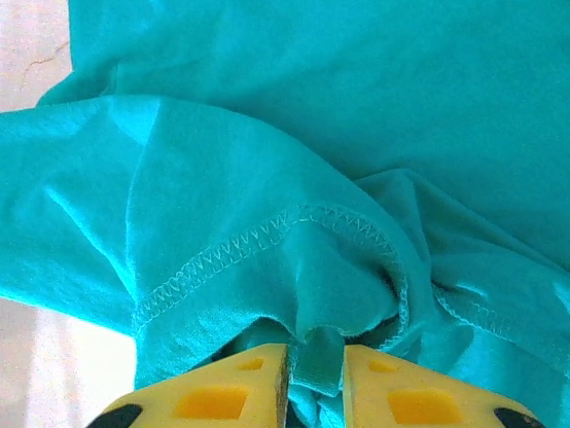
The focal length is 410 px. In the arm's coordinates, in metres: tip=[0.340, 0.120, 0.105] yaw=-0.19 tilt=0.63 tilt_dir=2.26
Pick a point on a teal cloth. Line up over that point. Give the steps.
Teal cloth: pixel (316, 162)
Going straight down, the gripper lands at: (339, 344)
Offset right in the picture ≈ -0.023 m
Offset up in the picture ≈ 0.049 m
Picture right, in the arm's axes = (cos(yaw), sin(yaw)) = (cos(-0.19), sin(-0.19)) = (0.982, -0.189)
Picture up, in the arm's axes = (-sin(yaw), cos(yaw)) = (0.189, 0.982)
Move = offset right × picture right + offset up × picture up = -0.023 × (0.982, -0.189) + 0.049 × (0.189, 0.982) = (-0.013, 0.052) m
New position = tip + move = (0.340, 0.120) + (-0.013, 0.052) = (0.327, 0.172) m
Distance to move = √((-0.013)² + 0.052²) = 0.054 m
Lined up before the move (within 0.02 m)? 0.054 ≥ 0.02, so no
